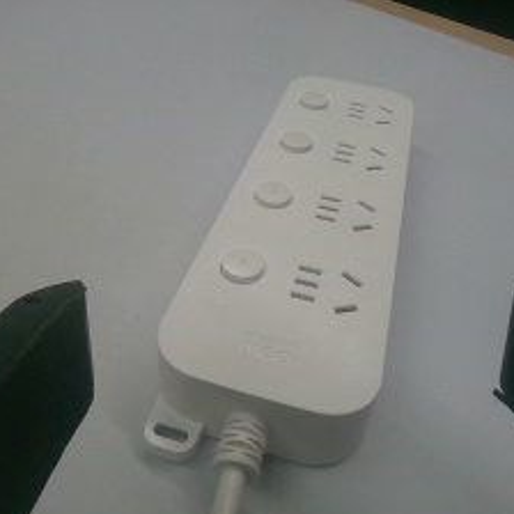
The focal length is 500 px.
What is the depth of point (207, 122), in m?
0.294
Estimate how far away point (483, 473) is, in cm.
15.7
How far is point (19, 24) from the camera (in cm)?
37.7
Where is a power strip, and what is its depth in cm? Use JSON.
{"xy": [276, 320], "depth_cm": 15.3}
